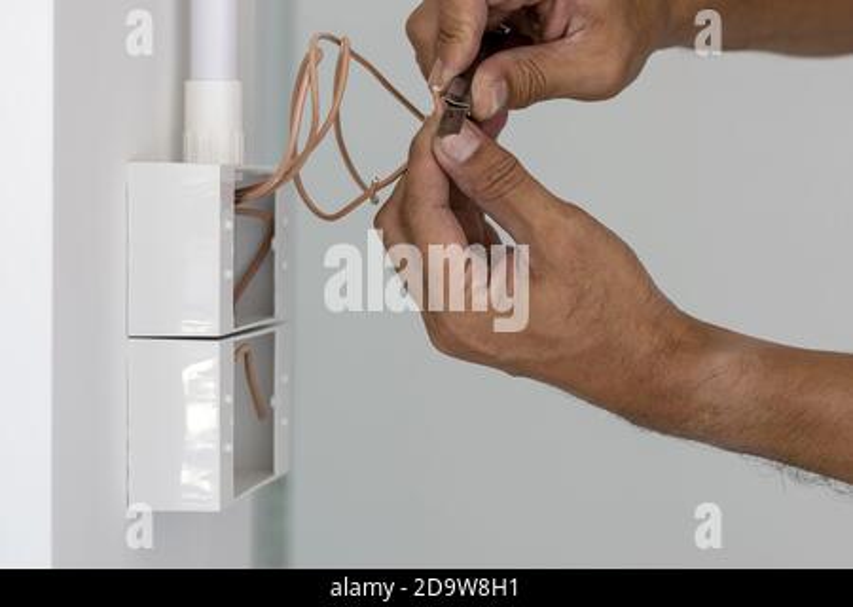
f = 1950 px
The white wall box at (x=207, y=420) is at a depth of 82.0 centimeters.
